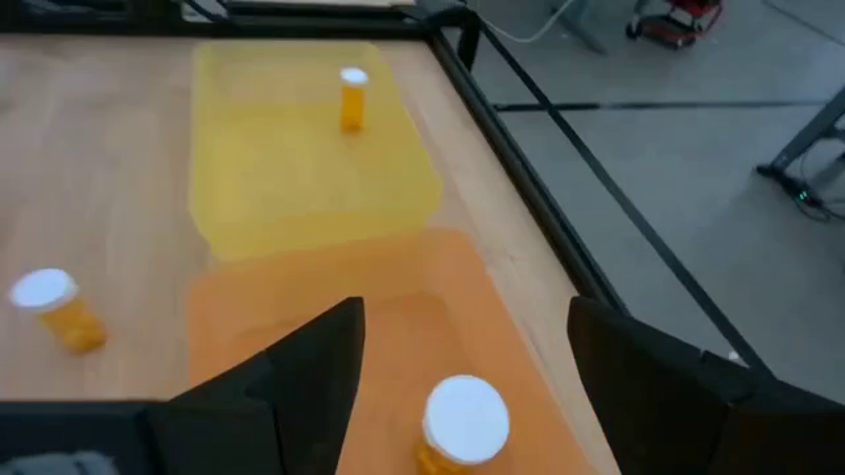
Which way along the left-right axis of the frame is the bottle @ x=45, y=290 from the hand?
Left.
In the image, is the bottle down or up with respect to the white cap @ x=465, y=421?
Up.
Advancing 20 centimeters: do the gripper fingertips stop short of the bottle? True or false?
False.
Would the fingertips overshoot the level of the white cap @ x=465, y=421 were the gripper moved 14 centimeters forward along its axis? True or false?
True.
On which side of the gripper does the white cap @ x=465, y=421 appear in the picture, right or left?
Right.
